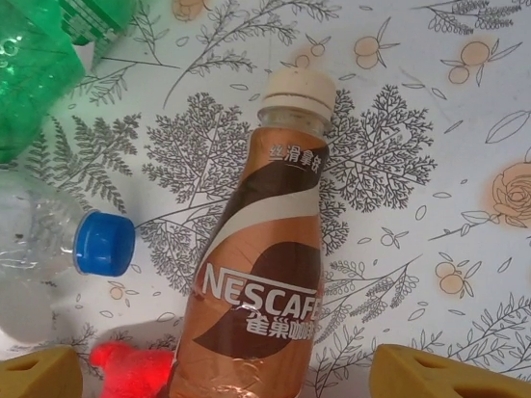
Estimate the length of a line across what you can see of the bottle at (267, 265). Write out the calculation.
Real span ≈ 5.0 cm
Opposite edges: (206, 249), (323, 281)
Span in pixels = √((323 - 206)² + (281 - 249)²) = 121 px
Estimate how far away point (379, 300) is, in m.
0.19
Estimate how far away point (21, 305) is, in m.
0.19
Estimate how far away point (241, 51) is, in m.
0.19
